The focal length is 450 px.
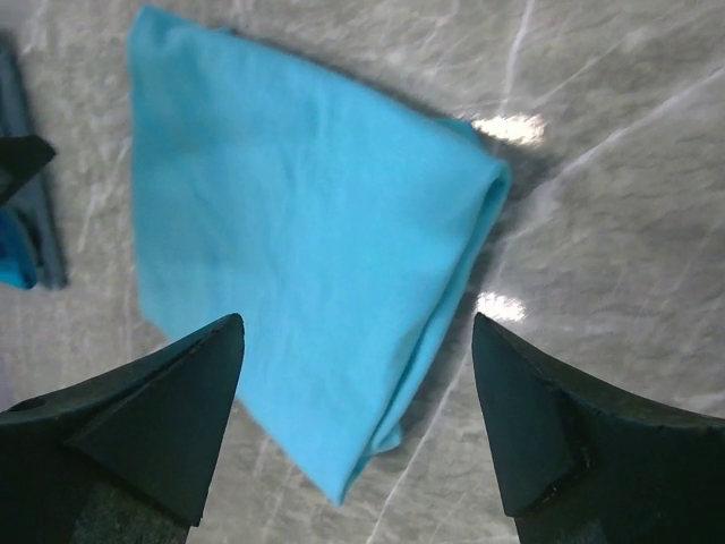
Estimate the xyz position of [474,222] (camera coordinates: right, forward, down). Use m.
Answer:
(0.041, 0.180, -0.019)

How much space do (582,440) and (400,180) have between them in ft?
0.47

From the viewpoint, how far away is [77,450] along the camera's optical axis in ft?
0.22

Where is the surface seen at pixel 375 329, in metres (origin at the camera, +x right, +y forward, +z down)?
(0.002, 0.220, 0.029)

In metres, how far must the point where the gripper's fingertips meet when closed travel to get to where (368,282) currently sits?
0.07

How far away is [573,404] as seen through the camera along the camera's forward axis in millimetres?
76

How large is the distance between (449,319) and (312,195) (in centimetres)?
9.3

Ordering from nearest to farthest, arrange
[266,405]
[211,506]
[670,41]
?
[670,41] < [266,405] < [211,506]

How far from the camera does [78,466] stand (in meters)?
0.07

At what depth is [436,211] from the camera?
0.611 ft

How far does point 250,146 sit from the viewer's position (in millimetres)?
244

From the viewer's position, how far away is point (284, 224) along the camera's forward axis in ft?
0.80

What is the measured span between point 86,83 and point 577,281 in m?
0.39

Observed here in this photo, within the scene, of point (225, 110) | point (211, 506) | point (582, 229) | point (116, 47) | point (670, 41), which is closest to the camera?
point (670, 41)

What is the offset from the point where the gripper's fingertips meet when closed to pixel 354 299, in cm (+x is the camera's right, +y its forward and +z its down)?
(-0.3, 7.6, -0.3)

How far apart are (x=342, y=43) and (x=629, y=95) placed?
135 mm

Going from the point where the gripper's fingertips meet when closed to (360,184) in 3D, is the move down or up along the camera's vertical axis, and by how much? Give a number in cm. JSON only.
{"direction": "up", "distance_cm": 5.9}

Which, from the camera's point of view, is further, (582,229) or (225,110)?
(225,110)

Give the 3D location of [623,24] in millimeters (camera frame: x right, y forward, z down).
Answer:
(93, 162, -90)

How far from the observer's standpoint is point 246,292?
275 millimetres

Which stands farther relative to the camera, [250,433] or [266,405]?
[250,433]

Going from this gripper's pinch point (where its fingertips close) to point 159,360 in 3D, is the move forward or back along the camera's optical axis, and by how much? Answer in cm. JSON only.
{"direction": "back", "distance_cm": 4.9}

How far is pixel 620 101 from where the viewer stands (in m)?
0.17

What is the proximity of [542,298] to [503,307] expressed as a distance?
0.062 feet

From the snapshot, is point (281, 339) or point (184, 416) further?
point (281, 339)

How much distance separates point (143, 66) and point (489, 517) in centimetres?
32.7

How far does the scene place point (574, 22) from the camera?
0.17 metres
